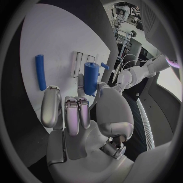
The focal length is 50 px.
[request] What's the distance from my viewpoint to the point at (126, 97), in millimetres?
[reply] 2240 millimetres
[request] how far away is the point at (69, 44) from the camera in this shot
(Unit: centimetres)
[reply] 8.9 centimetres
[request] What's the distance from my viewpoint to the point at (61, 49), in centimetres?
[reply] 8.1 centimetres
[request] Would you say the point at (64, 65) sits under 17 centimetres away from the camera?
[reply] yes
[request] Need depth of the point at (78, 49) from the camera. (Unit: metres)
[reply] 0.114 metres
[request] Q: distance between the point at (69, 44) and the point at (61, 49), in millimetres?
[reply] 20 millimetres
